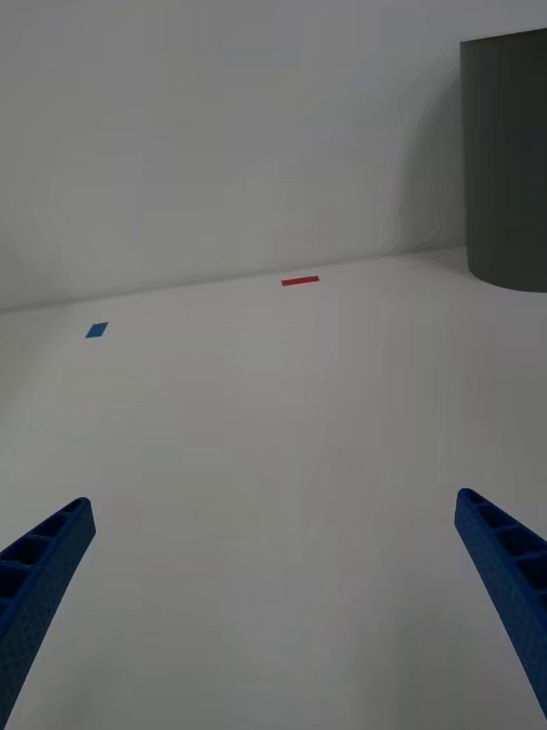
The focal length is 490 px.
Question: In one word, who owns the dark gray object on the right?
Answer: Unknown

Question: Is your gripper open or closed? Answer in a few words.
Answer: It is open.

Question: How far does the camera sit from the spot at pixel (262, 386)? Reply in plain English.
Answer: The distance from the camera to the spot at pixel (262, 386) is 404mm.

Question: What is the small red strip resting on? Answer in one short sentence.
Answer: The red strip is on the white surface.

